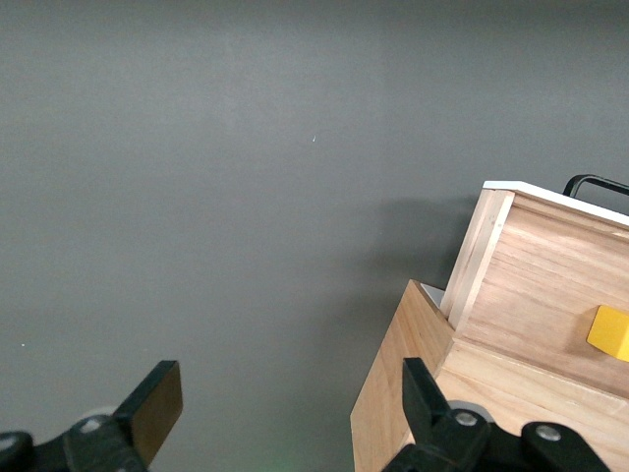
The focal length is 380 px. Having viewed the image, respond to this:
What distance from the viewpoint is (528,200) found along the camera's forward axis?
1.291 feet

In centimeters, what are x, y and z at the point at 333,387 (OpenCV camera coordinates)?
(2.7, 24.4, 62.9)

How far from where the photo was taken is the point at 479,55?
1.698 feet

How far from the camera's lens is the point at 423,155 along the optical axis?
54.7 centimetres

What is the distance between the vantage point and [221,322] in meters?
0.61

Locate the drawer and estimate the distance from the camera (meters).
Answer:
(530, 284), 0.453 meters

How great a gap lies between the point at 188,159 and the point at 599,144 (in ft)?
1.94

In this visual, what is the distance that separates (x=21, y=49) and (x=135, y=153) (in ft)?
0.68

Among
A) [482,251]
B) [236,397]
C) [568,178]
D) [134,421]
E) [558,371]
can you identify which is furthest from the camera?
[236,397]

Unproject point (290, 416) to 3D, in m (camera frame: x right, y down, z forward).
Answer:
(-0.046, 0.299, 0.643)

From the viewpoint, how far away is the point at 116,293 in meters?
0.61

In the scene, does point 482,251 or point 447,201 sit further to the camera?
point 447,201

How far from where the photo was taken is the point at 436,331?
426 mm

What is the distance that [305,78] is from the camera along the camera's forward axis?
530mm

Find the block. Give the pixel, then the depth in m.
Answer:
[610,331], 0.424 m

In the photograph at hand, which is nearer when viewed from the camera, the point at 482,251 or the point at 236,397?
the point at 482,251

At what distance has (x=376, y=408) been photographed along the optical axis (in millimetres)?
528

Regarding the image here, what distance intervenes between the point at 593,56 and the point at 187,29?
0.56 meters

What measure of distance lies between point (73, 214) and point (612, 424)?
740 millimetres
